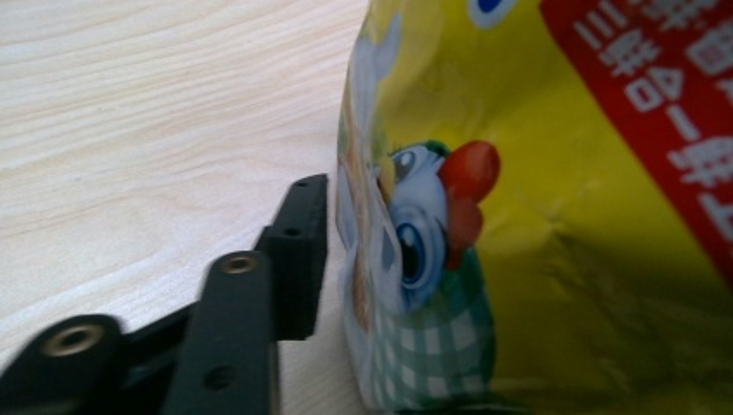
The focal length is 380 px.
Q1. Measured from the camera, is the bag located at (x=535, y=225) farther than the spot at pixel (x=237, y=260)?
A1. no

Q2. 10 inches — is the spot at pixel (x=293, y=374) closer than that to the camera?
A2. yes

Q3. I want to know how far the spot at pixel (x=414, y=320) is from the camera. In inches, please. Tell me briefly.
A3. I'd say 2.5 inches.

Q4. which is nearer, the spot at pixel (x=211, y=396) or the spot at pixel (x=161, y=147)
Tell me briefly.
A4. Pretty sure it's the spot at pixel (x=211, y=396).

